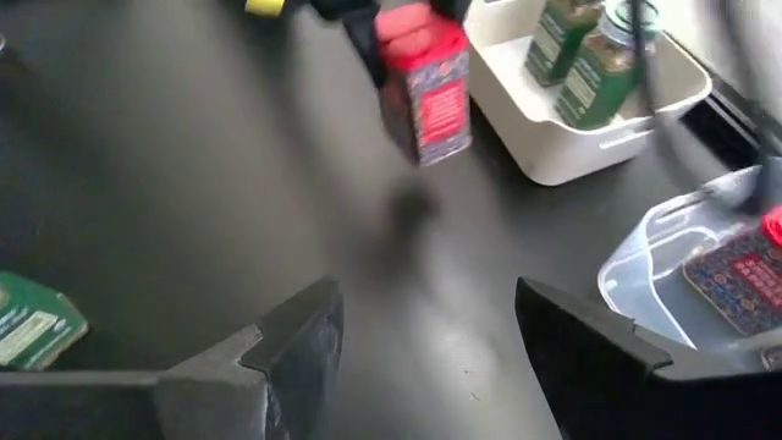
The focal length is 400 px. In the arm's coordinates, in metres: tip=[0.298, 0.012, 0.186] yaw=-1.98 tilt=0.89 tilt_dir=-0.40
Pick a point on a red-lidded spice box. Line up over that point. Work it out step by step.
Red-lidded spice box: pixel (424, 98)
Spot straight below the gripper: (419, 385)
Error right in the picture ≈ 0.004 m
Error up in the picture ≈ 0.144 m
Picture right, in the arm's axes = (cos(yaw), sin(yaw)) = (cos(-1.98), sin(-1.98)) = (-0.398, -0.917)
Picture up, in the arm's axes = (-sin(yaw), cos(yaw)) = (0.917, -0.398)
Move = error right · picture right + error up · picture up = 0.004 · (-0.398, -0.917) + 0.144 · (0.917, -0.398) = (0.130, -0.061) m
New position = tip + move = (0.298, 0.012) + (0.130, -0.061) = (0.428, -0.049) m
Distance to move = √(0.130² + (-0.061)²) = 0.144 m
Lined up already (within 0.02 m)? 0.144 ≥ 0.02, so no
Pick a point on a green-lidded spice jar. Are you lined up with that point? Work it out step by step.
Green-lidded spice jar: pixel (601, 81)
Spot straight below the gripper: (419, 385)
Error right in the picture ≈ 0.153 m
Error up in the picture ≈ 0.221 m
Picture right, in the arm's axes = (cos(yaw), sin(yaw)) = (cos(-1.98), sin(-1.98)) = (-0.398, -0.917)
Picture up, in the arm's axes = (-sin(yaw), cos(yaw)) = (0.917, -0.398)
Move = error right · picture right + error up · picture up = 0.153 · (-0.398, -0.917) + 0.221 · (0.917, -0.398) = (0.142, -0.228) m
New position = tip + move = (0.298, 0.012) + (0.142, -0.228) = (0.440, -0.216) m
Distance to move = √(0.142² + (-0.228)²) = 0.269 m
Lined up (within 0.02 m)? 0.269 ≥ 0.02, so no
